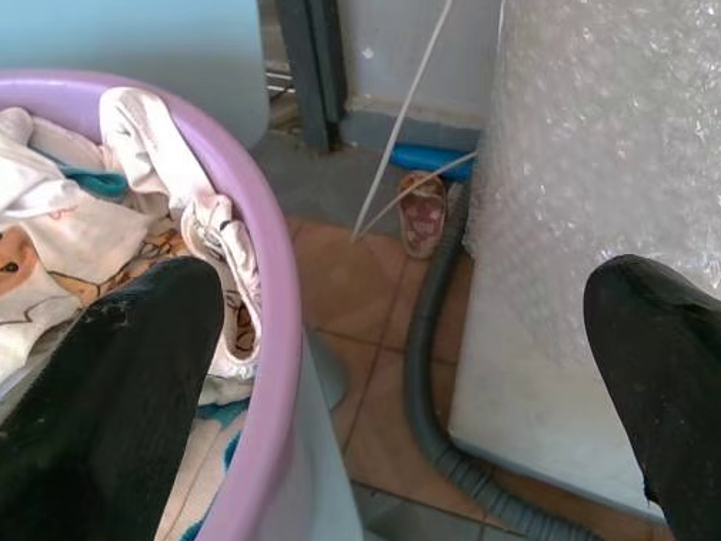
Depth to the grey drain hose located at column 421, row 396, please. ~32.1 inches
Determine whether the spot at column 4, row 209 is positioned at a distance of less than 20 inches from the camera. Yes
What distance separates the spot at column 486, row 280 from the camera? ~13.5 inches
